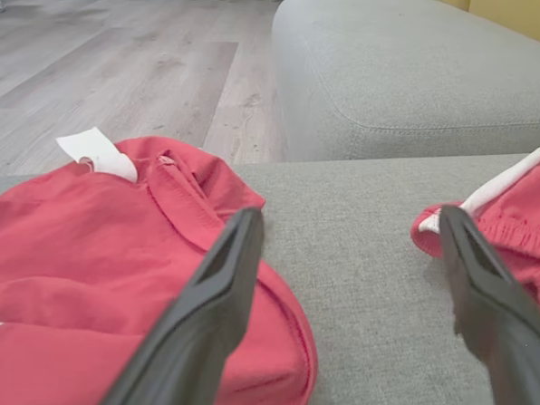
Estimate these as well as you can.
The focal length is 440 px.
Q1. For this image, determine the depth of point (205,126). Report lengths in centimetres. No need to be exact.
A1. 136 centimetres.

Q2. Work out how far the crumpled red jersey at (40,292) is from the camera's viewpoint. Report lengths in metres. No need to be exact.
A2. 0.20 metres.

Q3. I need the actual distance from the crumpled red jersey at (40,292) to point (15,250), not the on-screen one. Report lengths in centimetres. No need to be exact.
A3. 4 centimetres.

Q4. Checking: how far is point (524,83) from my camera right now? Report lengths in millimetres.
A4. 594 millimetres.

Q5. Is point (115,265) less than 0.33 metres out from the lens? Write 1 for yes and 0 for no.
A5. 1

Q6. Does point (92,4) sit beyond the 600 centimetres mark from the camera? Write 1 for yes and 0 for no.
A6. 0

